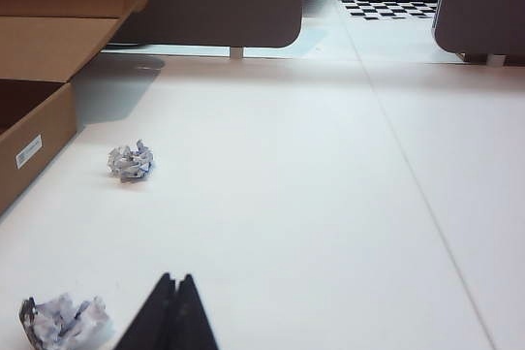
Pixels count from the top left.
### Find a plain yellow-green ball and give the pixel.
I don't see a plain yellow-green ball.

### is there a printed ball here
Yes

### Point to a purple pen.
I don't see a purple pen.

